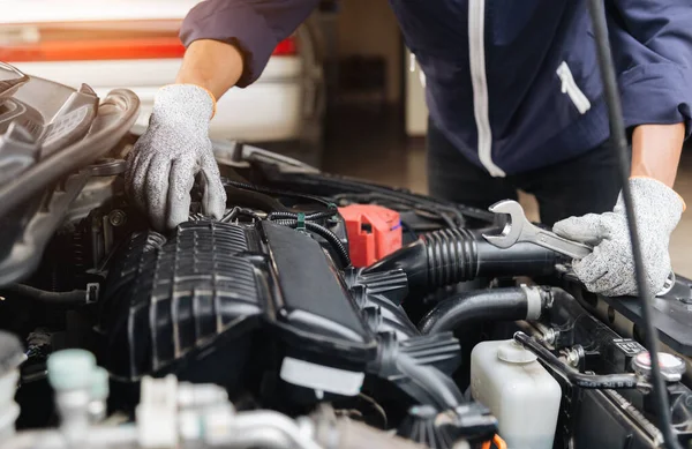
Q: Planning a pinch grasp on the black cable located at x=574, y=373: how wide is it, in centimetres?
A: 1.4 centimetres
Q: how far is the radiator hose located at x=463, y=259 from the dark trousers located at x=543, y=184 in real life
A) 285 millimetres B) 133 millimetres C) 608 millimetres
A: C
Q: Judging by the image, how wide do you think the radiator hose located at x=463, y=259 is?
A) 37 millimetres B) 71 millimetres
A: B
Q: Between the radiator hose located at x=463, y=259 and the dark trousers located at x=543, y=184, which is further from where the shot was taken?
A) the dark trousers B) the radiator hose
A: A
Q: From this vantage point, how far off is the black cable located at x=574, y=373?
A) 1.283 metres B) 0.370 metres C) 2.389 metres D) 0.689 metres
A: A
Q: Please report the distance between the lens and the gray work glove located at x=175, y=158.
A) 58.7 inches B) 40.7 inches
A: A
